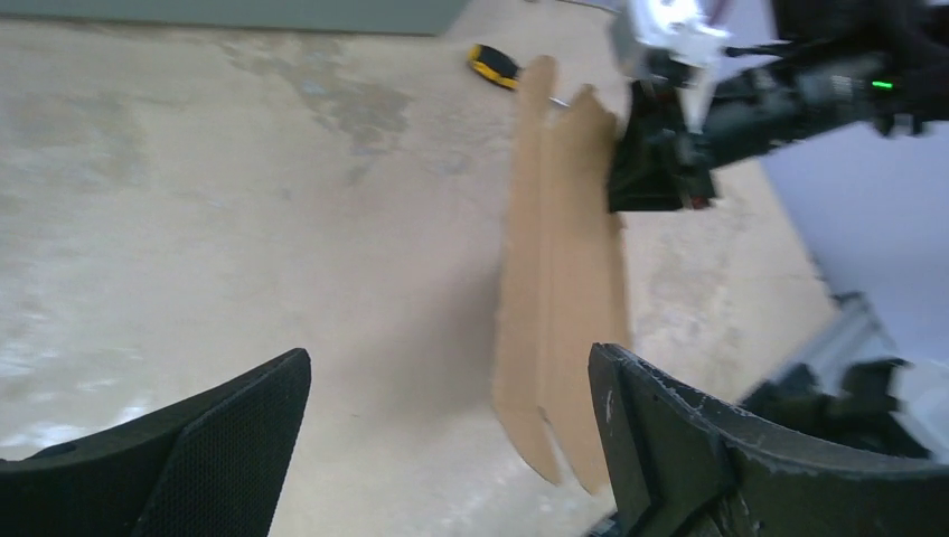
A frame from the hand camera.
Forward gap along the approach axis between gripper tips and the black-and-yellow screwdriver? A rough figure will do. roughly 412 mm
Tell me whether the black-and-yellow screwdriver is left or right of the end effector. right
